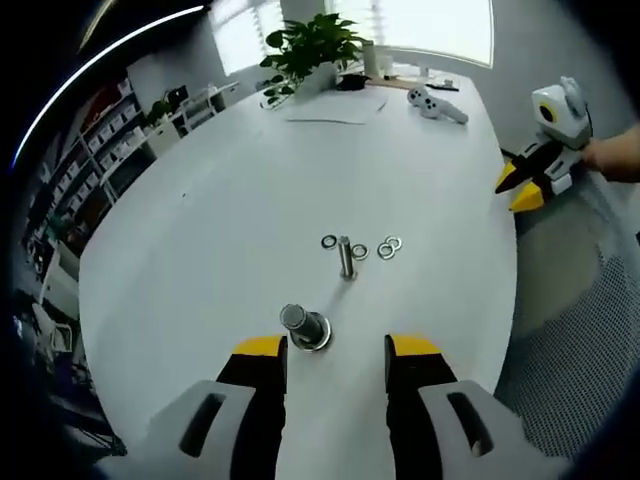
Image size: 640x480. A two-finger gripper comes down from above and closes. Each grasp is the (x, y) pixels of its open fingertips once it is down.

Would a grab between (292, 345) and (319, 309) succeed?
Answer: Yes

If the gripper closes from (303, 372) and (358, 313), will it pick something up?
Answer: No

